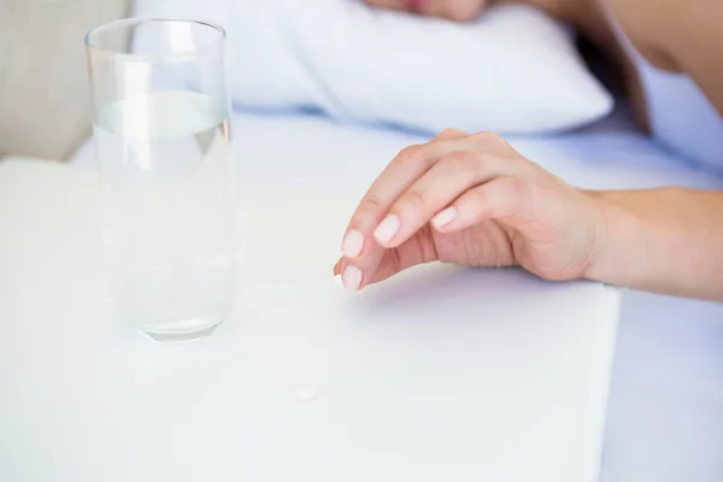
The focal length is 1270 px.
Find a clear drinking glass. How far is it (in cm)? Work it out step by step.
Pixel: (165, 174)
Edges: (153, 19), (177, 340)
Apparent size = √((177 − 153)² + (340 − 19)²) = 322 px
True size ≈ 14.5 cm
Depth = focal length × true size ÷ apparent size = 1270 × 14.5 ÷ 322 = 57.2 cm
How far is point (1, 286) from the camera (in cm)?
64.3
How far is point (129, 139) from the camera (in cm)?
55.8
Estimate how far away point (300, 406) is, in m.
0.557
